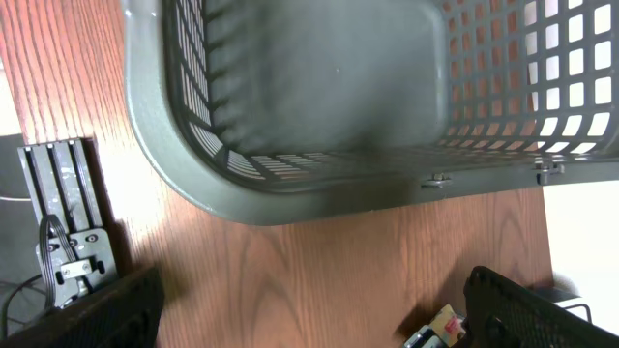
Question: At what distance from the camera does the spot at pixel (290,48) appear?
Answer: 418 mm

Question: How much farther than the spot at pixel (481,289) is the spot at pixel (193,202) from the camera?
Answer: 79 mm

Question: Has the spot at pixel (370,50) got more than 280 mm of space between it and the camera?
Answer: yep

Question: From the camera's point of view, is the spot at pixel (14,236) or the spot at pixel (173,144) farther away?
Answer: the spot at pixel (14,236)

